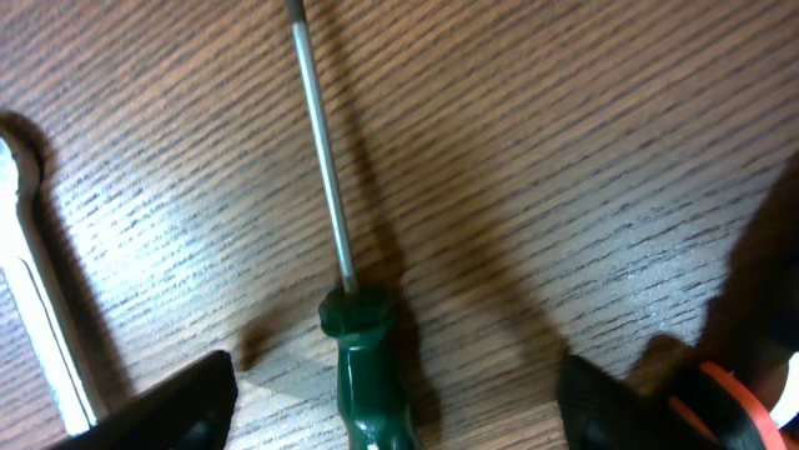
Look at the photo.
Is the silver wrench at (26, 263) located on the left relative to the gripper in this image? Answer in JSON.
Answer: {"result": true}
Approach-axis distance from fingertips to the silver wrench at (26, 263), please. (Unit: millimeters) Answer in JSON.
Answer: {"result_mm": 7}
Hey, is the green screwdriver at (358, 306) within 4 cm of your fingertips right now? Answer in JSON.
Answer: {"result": true}
